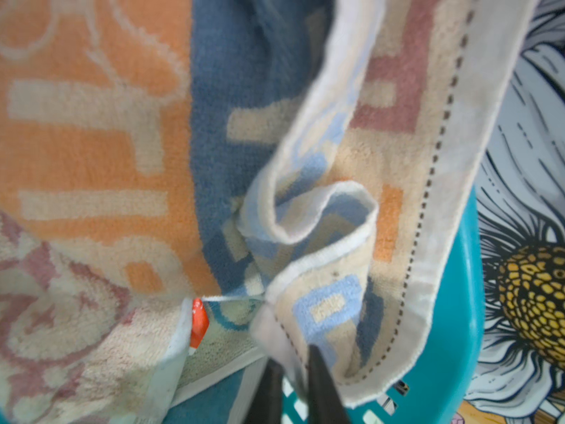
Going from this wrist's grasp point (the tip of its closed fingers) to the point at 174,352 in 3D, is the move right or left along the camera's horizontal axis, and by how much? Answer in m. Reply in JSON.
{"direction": "left", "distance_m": 0.059}

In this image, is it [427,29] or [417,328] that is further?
[417,328]

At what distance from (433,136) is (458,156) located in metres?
0.011

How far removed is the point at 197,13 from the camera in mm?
68

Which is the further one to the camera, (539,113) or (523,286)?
(523,286)

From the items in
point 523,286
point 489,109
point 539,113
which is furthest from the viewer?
point 523,286

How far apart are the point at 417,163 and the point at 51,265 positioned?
0.142 meters

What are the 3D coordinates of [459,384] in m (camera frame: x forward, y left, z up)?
(0.107, -0.086, -0.078)

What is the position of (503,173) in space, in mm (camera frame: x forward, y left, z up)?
(155, -151, 24)

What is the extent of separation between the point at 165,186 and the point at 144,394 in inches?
4.08

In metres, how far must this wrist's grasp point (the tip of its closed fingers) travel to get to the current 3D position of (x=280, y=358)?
0.014

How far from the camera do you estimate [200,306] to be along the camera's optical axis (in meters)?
0.130

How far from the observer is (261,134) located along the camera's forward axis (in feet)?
0.253

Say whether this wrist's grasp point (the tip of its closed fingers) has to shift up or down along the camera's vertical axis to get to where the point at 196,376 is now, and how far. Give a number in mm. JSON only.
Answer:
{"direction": "down", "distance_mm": 32}

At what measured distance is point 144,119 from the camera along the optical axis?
76 mm

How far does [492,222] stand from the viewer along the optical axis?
17.1 cm

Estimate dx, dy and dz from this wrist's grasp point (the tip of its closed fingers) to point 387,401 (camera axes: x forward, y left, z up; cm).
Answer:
(1.8, -4.8, -3.2)

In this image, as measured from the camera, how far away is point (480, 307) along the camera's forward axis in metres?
0.110

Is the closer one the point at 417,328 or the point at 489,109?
the point at 489,109

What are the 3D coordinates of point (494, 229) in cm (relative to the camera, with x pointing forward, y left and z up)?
(17.1, -16.2, -1.2)

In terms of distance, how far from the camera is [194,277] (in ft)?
0.336

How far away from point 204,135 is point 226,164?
0.41 inches

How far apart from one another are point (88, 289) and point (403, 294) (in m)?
0.134

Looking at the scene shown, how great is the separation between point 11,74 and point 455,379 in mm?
199

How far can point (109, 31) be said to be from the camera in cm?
6.8

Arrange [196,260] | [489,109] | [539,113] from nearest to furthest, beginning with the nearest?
1. [489,109]
2. [196,260]
3. [539,113]

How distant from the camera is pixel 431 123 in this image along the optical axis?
83 mm
